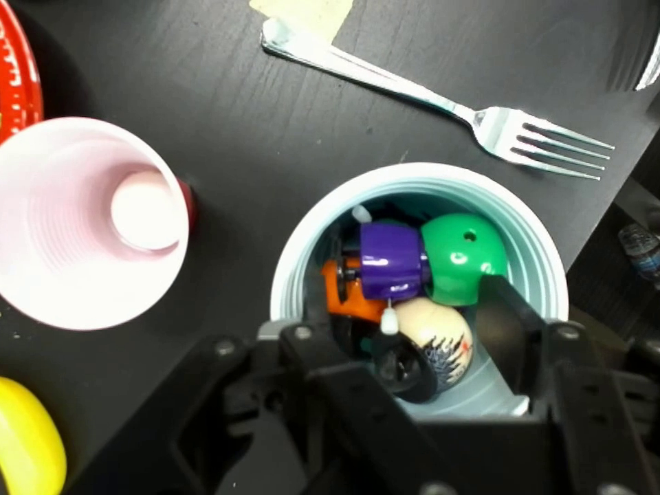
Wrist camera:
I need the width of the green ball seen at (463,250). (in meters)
Around 0.026 meters across.
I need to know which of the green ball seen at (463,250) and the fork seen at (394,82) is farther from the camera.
The fork is more distant.
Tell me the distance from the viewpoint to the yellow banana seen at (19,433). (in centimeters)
Close to 27.1 centimeters.
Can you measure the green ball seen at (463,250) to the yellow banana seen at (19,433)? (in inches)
~9.9 inches
